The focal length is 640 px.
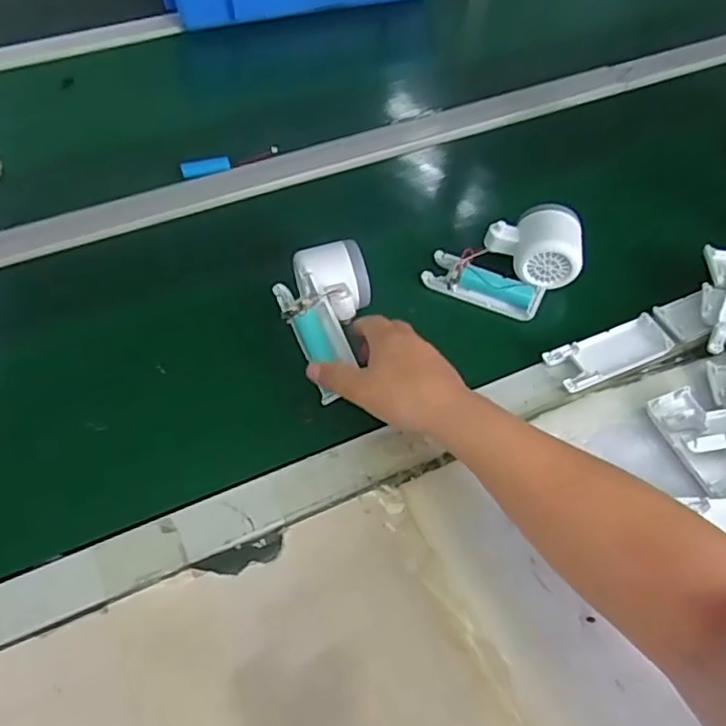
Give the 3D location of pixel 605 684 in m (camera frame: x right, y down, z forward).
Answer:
(0.148, 0.196, 0.383)

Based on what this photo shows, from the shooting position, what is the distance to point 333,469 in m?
0.472

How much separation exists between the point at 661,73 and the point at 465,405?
0.619 meters

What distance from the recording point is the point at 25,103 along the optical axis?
0.771 metres

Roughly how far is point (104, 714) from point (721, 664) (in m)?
0.344

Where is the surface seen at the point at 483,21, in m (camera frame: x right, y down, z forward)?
(0.191, -0.537, 1.016)

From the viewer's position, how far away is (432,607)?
412 millimetres

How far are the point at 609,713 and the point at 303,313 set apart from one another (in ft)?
1.127

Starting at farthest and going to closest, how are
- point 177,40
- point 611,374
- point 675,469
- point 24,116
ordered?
point 177,40
point 24,116
point 611,374
point 675,469

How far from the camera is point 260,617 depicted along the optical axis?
16.37 inches

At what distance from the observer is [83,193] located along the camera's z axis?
677 millimetres

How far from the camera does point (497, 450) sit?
0.379 m

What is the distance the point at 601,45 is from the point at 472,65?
34.5 centimetres

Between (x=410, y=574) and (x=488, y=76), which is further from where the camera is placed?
(x=488, y=76)

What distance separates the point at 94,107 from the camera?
0.777 m

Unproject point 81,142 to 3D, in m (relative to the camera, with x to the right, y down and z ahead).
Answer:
(-0.310, -0.243, 0.728)

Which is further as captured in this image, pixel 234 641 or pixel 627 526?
pixel 234 641

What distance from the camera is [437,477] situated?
45.9 centimetres

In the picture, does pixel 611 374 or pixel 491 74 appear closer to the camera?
pixel 611 374

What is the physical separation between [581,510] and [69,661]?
32.3cm

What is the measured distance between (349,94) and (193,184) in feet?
1.304

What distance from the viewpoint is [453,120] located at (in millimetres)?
719

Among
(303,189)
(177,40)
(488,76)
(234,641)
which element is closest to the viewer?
(234,641)
